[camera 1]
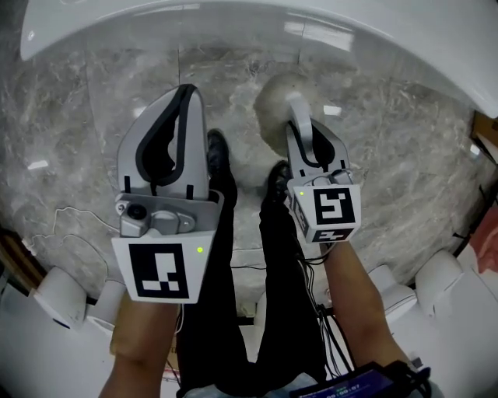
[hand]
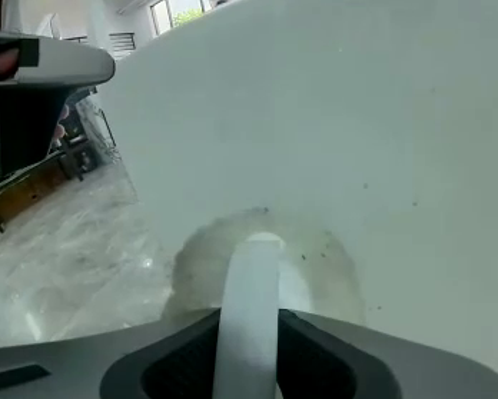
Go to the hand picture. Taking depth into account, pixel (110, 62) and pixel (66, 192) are 2.296m apart.
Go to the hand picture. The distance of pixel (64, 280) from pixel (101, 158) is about 2.220m.
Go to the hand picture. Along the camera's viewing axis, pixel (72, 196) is 1.569m out.
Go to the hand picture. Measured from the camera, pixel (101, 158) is 2.392m away.
